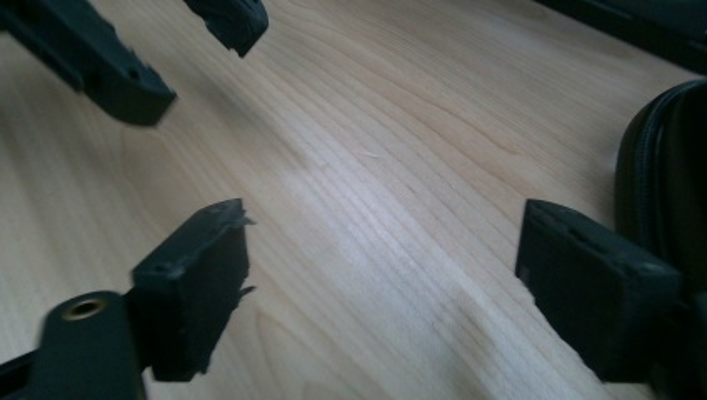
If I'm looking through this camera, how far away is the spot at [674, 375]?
Roughly 6.2 centimeters.

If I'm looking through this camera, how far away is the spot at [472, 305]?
Roughly 13.3 centimeters.

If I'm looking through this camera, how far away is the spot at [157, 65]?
Roughly 21.3 centimeters.

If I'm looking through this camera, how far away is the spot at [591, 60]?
Roughly 19.0 centimeters.

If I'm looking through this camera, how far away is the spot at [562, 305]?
Roughly 7.9 centimeters.

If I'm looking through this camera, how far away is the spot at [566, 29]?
Roughly 20.4 centimeters.

